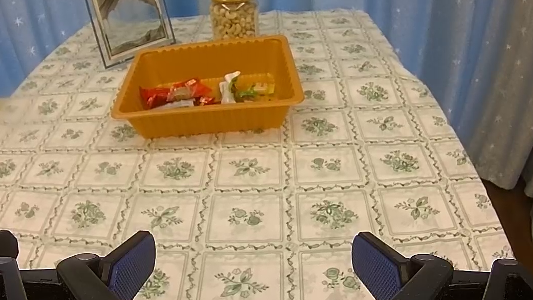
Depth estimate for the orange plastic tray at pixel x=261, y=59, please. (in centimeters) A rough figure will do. 67 cm
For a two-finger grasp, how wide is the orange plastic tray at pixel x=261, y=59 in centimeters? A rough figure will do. 27 cm
